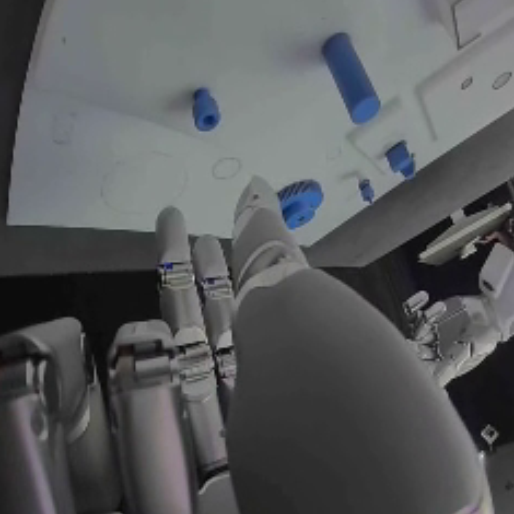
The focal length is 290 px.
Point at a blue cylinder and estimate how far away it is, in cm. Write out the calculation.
Pixel: (340, 57)
Endpoints: (332, 36), (370, 120)
Size in the image = √((370 - 332)² + (120 - 36)²) = 92 px
Actual size ≈ 4.3 cm
Distance from the camera = focal length × actual size / size in the image = 290 × 4.3 / 92 = 13.6 cm
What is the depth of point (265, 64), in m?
0.143
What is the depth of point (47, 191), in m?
0.143
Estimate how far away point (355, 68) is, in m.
0.125
